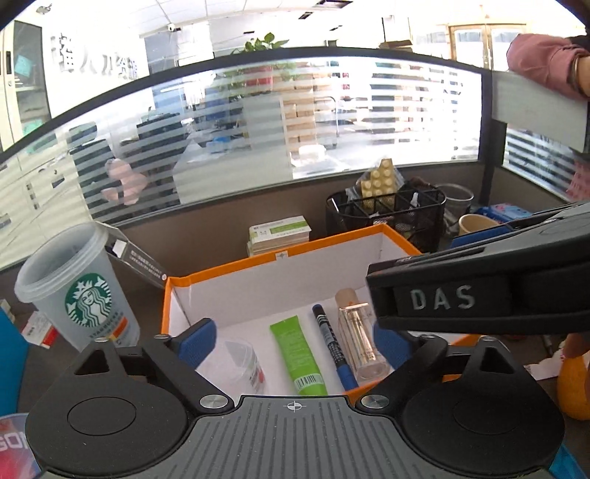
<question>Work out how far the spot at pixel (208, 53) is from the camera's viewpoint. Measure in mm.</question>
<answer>The depth is 3515 millimeters.</answer>
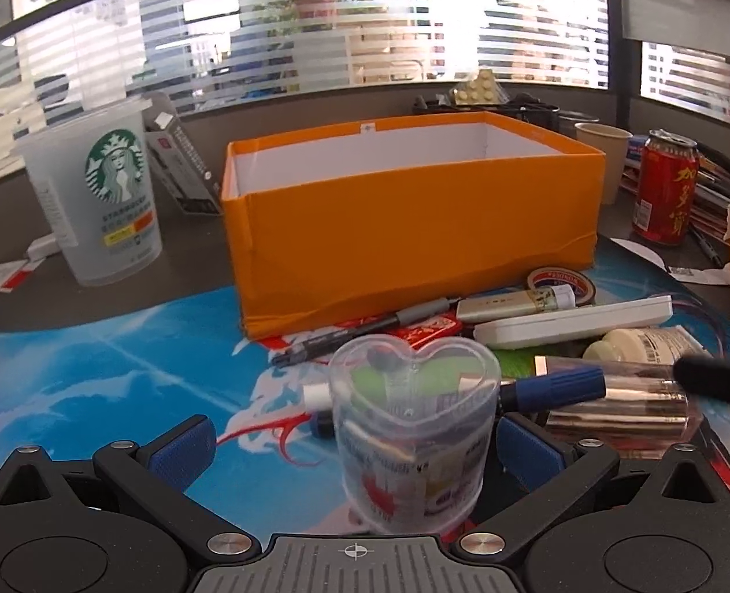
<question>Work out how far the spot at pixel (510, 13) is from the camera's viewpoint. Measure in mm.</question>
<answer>The depth is 518 millimeters.</answer>
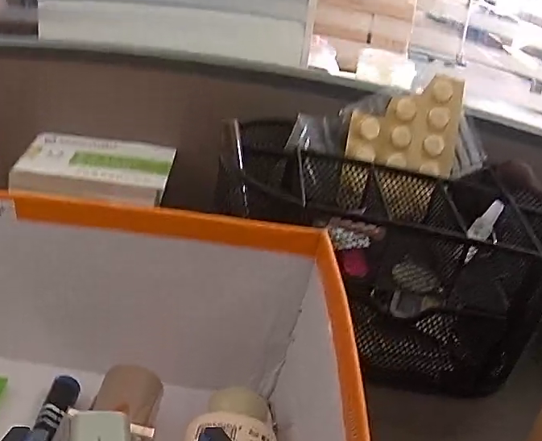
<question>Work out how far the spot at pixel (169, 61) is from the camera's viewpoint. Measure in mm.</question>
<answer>The depth is 355 millimeters.</answer>
